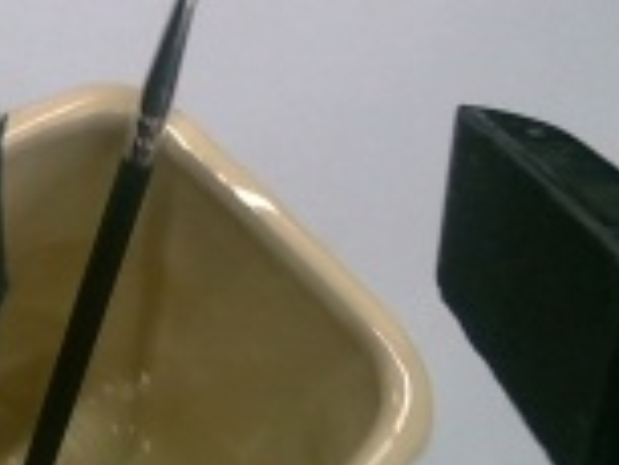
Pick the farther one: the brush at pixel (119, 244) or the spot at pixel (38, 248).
the spot at pixel (38, 248)
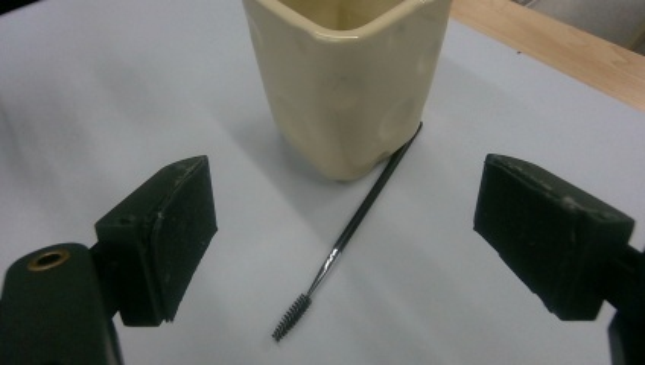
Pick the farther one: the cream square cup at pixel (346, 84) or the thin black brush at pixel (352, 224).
the thin black brush
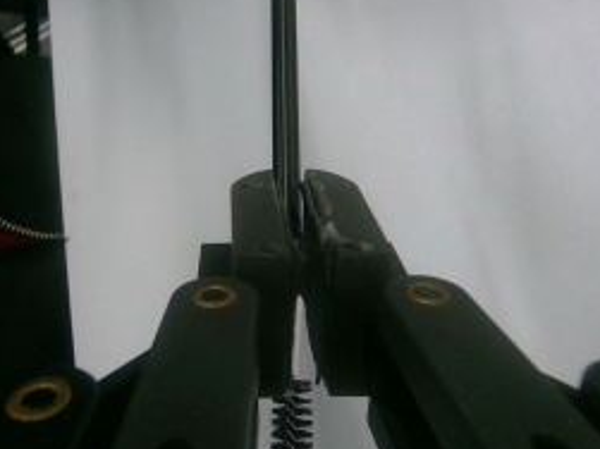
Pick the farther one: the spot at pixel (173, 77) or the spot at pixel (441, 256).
the spot at pixel (173, 77)
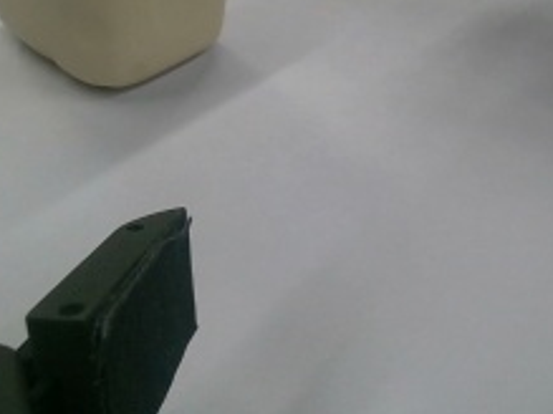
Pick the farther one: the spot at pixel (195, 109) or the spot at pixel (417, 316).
the spot at pixel (195, 109)
